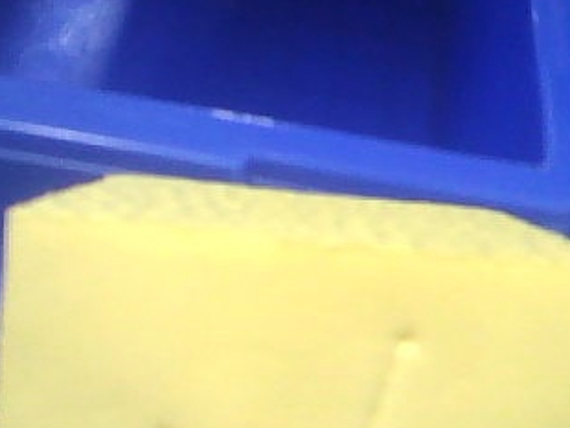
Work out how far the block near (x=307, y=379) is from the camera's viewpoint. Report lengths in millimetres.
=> Around 80 millimetres.
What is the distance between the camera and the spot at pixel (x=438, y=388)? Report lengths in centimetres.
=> Roughly 8.1 centimetres.
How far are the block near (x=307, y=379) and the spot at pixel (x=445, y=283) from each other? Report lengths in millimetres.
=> About 15 millimetres apart.
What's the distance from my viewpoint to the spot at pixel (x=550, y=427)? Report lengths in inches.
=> Roughly 3.3 inches from the viewpoint.
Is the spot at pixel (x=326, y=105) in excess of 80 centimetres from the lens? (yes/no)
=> No.
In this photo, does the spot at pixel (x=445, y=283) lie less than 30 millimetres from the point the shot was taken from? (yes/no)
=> No.
